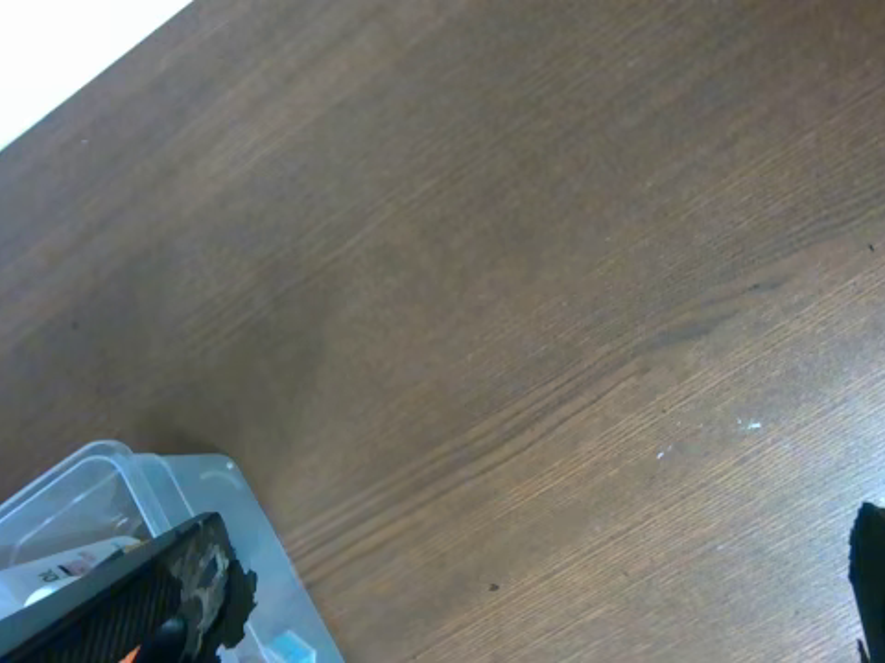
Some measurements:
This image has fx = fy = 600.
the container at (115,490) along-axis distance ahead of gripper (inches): 7.3
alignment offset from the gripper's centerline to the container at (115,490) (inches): left by 8.8, then down by 5.7
